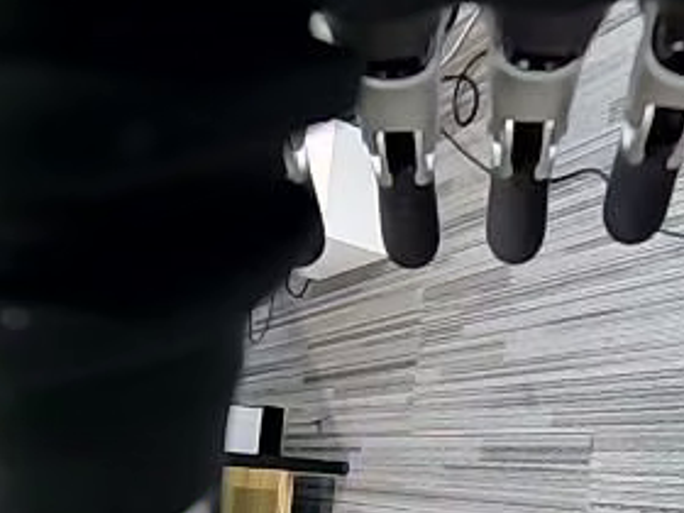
camera range to the surface at x=514, y=147 (cm) = 14.1
camera range to the surface at x=328, y=299 (cm) = 139.5
camera range to the surface at x=604, y=316 (cm) = 86.1
camera range to the surface at x=521, y=502 (cm) = 88.9
camera range to the surface at x=372, y=299 (cm) = 127.0
camera range to the surface at x=13, y=243 (cm) = 4.8
depth at the surface at x=436, y=484 (cm) = 102.3
the surface at x=372, y=299 → the surface at x=328, y=299 length (cm) = 14.6
